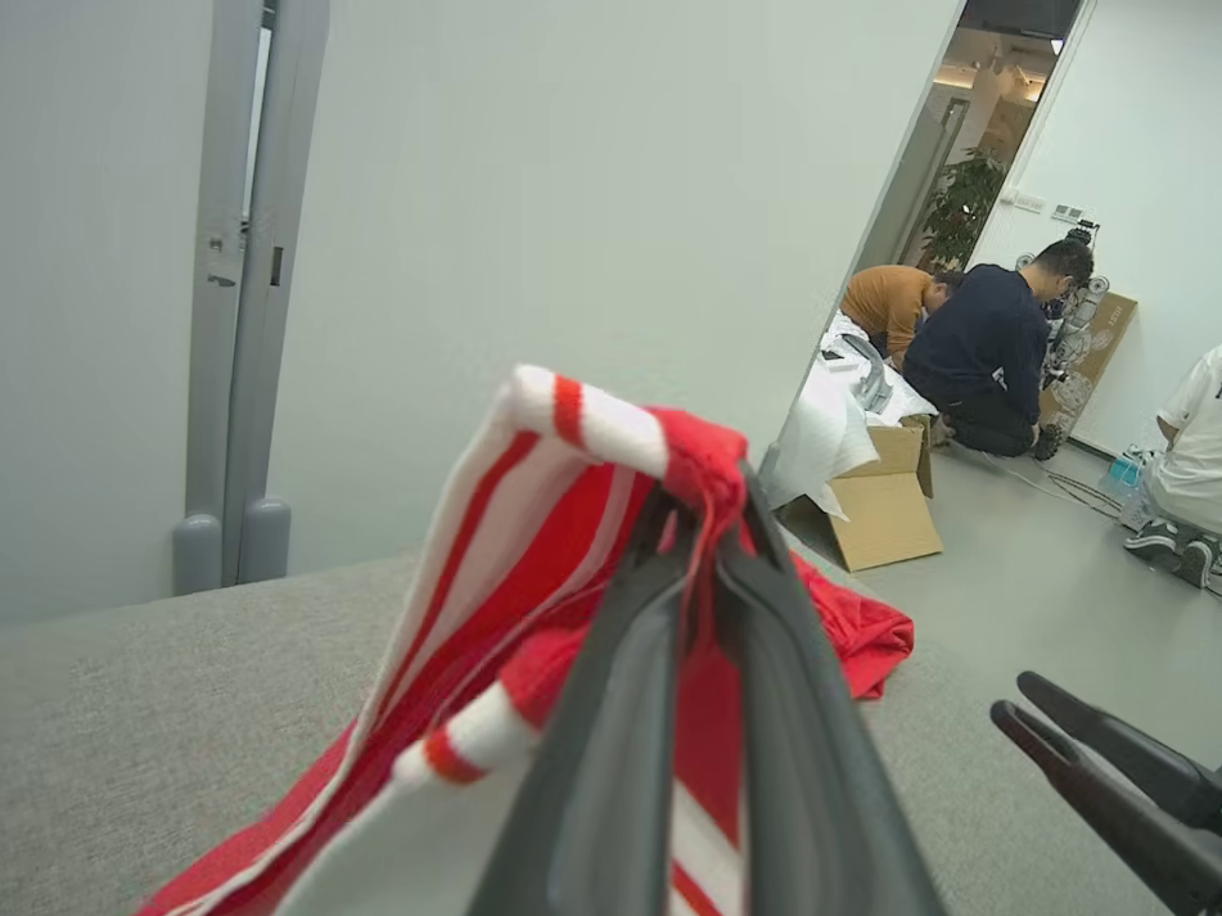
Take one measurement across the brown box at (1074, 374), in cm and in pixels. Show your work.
Actual size ≈ 70.7 cm
Opposite edges: (1048, 424), (1117, 295)
Size in the image = √((1117 − 1048)² + (424 − 295)²) = 146 px
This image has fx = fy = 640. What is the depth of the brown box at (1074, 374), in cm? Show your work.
Depth = focal length × actual size ÷ size in the image = 640 × 70.7 ÷ 146 = 309.9 cm
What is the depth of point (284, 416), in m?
0.602
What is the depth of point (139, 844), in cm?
22.1
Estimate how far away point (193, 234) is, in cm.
47.8
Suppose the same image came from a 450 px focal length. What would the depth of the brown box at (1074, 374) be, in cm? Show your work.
Depth = focal length × actual size ÷ size in the image = 450 × 70.7 ÷ 146 = 217.9 cm
